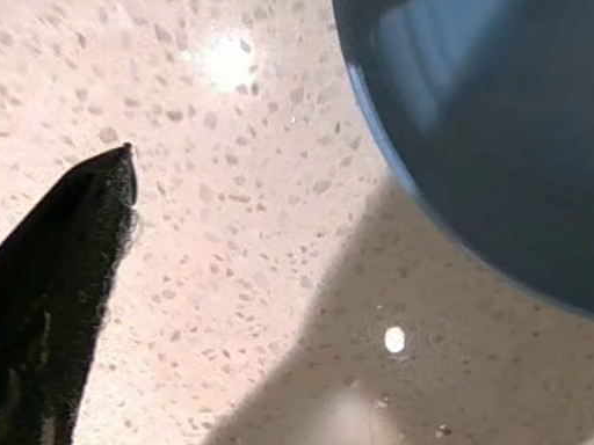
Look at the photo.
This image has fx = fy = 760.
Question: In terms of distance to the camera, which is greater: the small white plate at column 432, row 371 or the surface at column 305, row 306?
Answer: Not in this picture

Question: From the surface at column 543, row 257, how far is the surface at column 579, row 253 in inches?
Answer: 0.5

Question: How far away from the viewer does the plate at column 567, row 87 sit in inches?
Answer: 7.7

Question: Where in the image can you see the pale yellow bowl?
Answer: Can't see any pale yellow bowl

